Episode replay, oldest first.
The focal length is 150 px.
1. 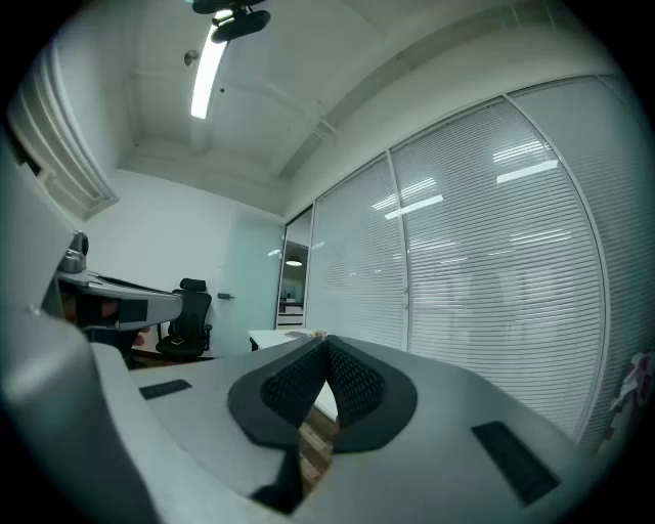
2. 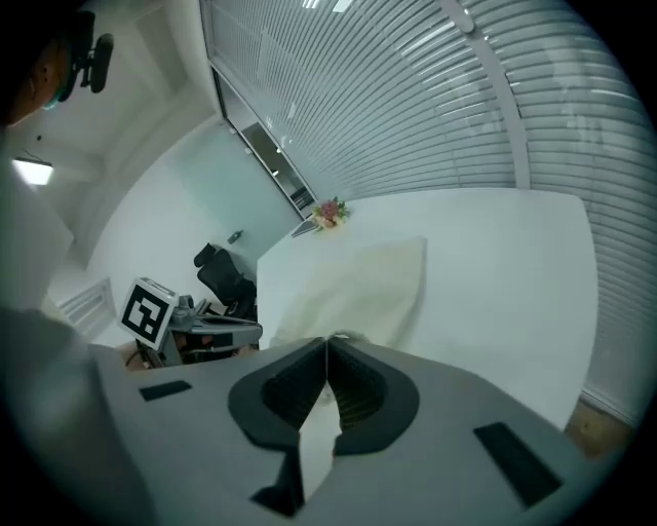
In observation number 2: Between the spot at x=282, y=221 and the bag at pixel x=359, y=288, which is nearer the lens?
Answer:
That's the bag at pixel x=359, y=288.
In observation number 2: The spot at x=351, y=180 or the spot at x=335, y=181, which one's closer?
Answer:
It looks like the spot at x=351, y=180 is nearer.
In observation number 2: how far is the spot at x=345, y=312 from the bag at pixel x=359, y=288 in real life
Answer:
Roughly 0.05m.
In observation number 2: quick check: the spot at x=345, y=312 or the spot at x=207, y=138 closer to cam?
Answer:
The spot at x=345, y=312, it seems.
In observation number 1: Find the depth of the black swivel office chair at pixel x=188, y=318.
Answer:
Looks like 1.43m.
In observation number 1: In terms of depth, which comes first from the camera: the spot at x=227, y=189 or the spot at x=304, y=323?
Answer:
That would be the spot at x=304, y=323.
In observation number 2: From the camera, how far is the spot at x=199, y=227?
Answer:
1.57m, roughly.
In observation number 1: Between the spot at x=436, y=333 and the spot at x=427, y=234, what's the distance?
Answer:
The distance is about 0.57m.
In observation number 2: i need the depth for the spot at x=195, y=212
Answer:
Maybe 1.51m.
